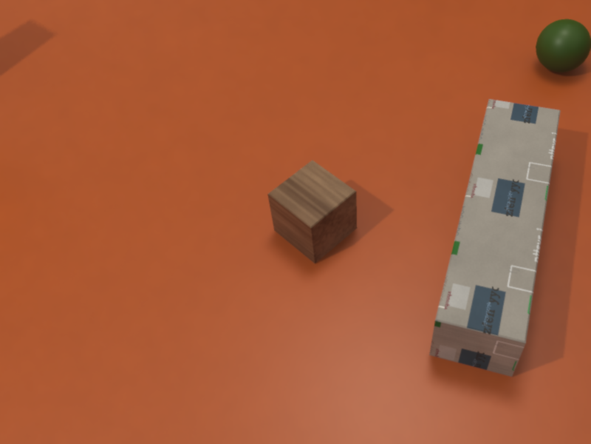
(1) Is it more than 300 mm from the camera to the surface at [294, 199]?
Options: No | Yes
Solution: Yes
(2) Is it more than 300 mm from the camera to the ball at [563, 45]?
Options: No | Yes
Solution: Yes
(3) Is it more than 200 mm from the camera to the box at [498, 240]?
Options: No | Yes
Solution: Yes
(4) Is it more than 300 mm from the camera to the block at [313, 210]?
Options: No | Yes
Solution: Yes
(5) Is it more than 900 mm from the camera to the surface at [34, 218]?
Options: No | Yes
Solution: No
(6) Is it more than 1000 mm from the camera to the surface at [528, 59]?
Options: Yes | No
Solution: No
